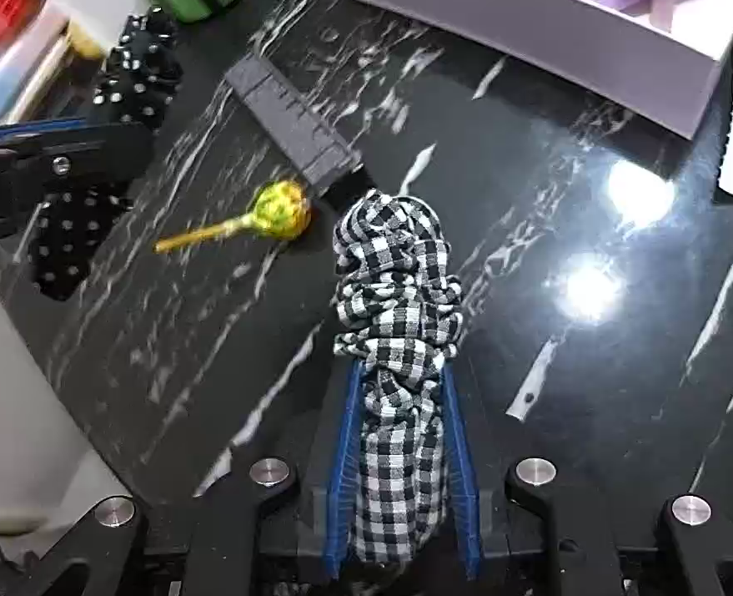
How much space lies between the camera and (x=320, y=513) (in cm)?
7.6

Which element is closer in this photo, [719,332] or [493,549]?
[493,549]

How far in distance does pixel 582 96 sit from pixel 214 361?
226 mm

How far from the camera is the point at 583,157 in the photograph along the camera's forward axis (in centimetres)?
21.6

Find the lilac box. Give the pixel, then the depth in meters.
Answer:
(529, 17), 0.203 meters

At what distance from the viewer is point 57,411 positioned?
63.1cm

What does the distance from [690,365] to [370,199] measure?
151mm

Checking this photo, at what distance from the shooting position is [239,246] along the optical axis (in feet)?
0.863

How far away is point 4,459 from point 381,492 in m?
0.737

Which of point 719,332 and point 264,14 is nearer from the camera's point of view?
point 719,332

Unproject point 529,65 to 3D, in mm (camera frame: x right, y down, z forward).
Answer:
(83, -118, 236)

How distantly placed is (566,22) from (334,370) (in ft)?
0.596

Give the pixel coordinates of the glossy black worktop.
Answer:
(663, 376)

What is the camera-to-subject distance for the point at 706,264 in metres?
0.186

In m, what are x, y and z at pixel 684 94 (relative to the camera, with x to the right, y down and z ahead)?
(0.136, -0.084, 0.177)

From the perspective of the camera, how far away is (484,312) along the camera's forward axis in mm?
215

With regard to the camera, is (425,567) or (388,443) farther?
(425,567)

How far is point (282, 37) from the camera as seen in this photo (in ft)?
0.966

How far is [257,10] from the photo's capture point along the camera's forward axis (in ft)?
1.021
